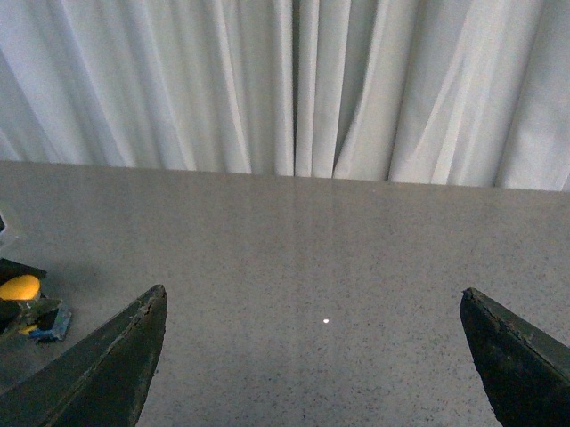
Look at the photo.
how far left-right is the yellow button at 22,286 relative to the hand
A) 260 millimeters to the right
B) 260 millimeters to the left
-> B
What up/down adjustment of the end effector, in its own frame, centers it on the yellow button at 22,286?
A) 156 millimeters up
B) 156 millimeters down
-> B
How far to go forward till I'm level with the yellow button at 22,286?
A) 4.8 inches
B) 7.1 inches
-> B
